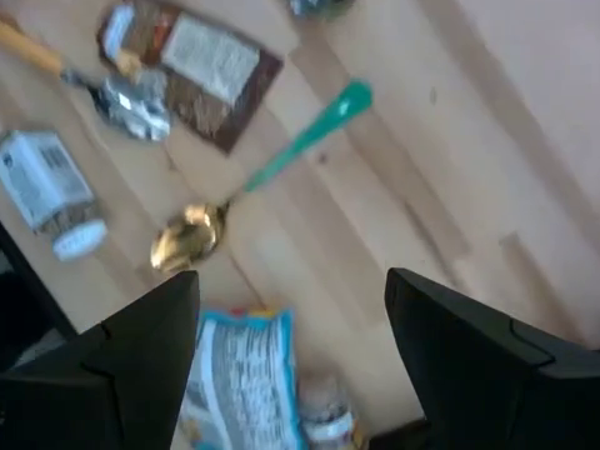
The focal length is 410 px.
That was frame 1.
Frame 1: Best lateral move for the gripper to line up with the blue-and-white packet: left.
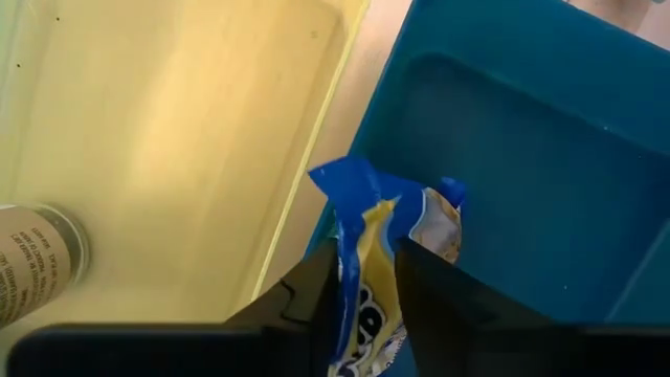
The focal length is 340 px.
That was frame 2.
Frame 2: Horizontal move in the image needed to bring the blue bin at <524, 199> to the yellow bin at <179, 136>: left.
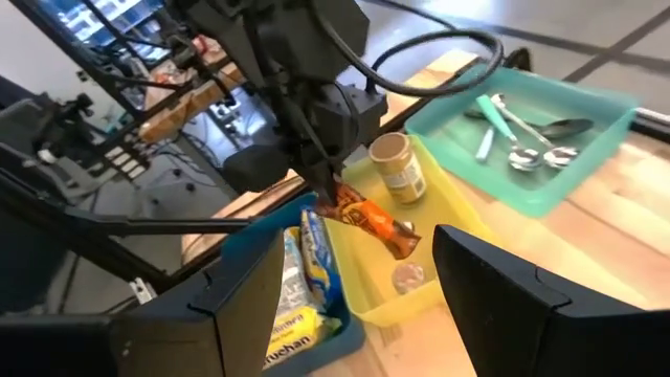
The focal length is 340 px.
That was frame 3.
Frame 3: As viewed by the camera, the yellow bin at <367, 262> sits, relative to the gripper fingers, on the right.
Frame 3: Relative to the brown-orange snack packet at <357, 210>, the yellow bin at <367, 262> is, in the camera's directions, 2.4 cm to the right, 8.7 cm down and 14.0 cm forward.
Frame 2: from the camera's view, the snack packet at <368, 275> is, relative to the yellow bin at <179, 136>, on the right.
